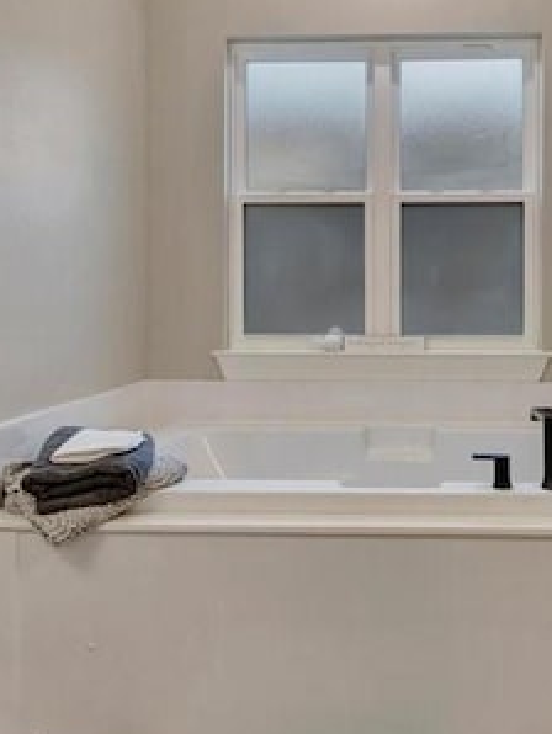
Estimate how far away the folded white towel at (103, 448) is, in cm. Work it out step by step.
Opposite edges: (49, 458), (145, 436)
True size ≈ 24.6 cm
Size in pixels = √((145 − 49)² + (458 − 436)²) = 98 px
Focal length ≈ 850 px
Distance from the camera = focal length × true size ÷ size in pixels = 850 × 24.6 ÷ 98 = 213.4 cm
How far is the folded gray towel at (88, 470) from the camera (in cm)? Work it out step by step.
Opposite edges: (21, 478), (155, 454)
True size ≈ 33.0 cm
Size in pixels = √((155 − 21)² + (478 − 454)²) = 136 px
Distance from the camera = focal length × true size ÷ size in pixels = 850 × 33.0 ÷ 136 = 206.2 cm
